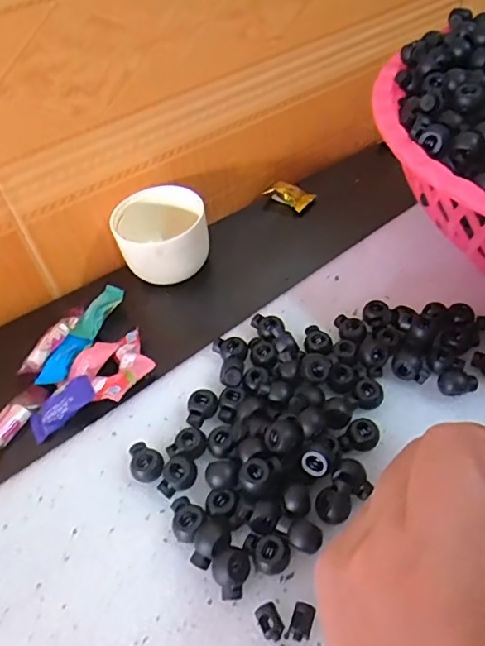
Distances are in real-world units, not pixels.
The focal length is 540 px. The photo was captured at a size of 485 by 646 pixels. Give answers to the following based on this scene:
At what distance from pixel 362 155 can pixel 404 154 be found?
0.201 m

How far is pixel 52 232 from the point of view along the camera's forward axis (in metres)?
0.406

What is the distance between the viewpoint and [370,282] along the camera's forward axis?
386 mm

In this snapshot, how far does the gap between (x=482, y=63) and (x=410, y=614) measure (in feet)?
1.056

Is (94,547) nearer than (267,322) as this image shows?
Yes

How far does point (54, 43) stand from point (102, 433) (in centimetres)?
23.6

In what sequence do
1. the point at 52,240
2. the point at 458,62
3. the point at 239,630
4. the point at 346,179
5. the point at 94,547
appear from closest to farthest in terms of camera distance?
the point at 239,630 → the point at 94,547 → the point at 458,62 → the point at 52,240 → the point at 346,179

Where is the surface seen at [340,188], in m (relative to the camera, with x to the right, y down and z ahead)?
(0.090, -0.123, 0.489)

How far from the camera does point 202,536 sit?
0.885 ft

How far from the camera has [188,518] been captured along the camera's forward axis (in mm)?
278

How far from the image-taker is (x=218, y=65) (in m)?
0.409

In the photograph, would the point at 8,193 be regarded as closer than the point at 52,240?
Yes

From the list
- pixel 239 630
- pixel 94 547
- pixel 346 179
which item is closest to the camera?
pixel 239 630

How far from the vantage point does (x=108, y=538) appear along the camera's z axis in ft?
0.949

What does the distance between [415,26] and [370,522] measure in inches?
19.67

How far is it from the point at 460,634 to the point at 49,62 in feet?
1.170

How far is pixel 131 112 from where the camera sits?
0.387 metres

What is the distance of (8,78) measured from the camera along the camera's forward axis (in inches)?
13.01

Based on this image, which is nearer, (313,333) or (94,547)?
(94,547)

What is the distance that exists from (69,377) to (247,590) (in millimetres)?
177

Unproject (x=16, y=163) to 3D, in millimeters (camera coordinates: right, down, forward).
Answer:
(-146, -104, 363)

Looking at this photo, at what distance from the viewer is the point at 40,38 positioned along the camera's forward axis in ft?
1.072

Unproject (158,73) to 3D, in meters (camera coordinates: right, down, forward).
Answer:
(-0.059, -0.177, 0.384)
